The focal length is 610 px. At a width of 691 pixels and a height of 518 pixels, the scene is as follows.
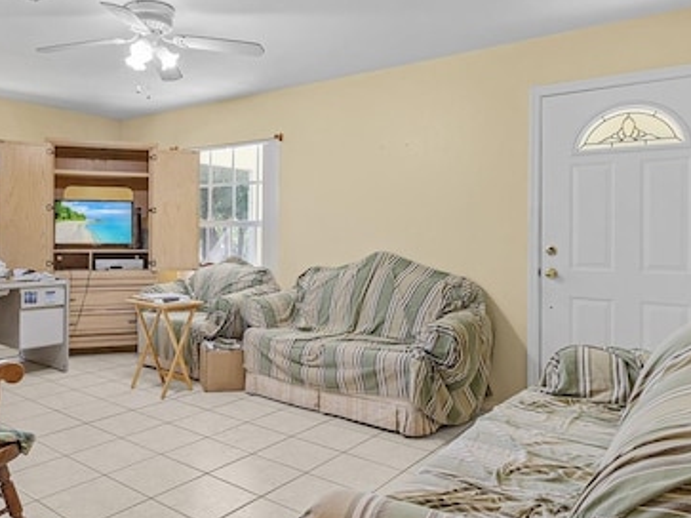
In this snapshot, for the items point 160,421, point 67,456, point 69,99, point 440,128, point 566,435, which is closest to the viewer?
point 566,435

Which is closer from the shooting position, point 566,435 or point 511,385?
point 566,435

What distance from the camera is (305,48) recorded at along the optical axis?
4.16 m

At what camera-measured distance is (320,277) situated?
195 inches

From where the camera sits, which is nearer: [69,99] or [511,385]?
[511,385]

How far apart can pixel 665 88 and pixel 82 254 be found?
4.90 metres

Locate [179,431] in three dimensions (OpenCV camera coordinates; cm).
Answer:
(-99, 102, 356)

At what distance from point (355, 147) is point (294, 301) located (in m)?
1.32

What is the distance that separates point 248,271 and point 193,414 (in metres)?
1.63

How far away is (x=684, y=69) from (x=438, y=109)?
1.45 m

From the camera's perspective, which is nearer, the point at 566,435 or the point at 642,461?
the point at 642,461

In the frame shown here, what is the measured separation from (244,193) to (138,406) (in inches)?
94.9

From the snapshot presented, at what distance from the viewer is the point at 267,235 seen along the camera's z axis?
548 centimetres

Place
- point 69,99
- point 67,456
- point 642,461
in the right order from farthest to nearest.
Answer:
1. point 69,99
2. point 67,456
3. point 642,461

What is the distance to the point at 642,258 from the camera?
12.7ft

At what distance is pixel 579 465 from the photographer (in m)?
2.22

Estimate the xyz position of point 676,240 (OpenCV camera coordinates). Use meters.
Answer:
(1.83, -0.11, 3.77)

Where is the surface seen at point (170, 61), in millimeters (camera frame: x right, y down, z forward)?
(-1021, -1146, 3423)

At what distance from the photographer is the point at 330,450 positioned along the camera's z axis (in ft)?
11.2

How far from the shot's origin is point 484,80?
14.2ft

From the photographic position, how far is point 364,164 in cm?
487

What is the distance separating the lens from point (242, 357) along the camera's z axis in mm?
4519

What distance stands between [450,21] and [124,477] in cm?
311
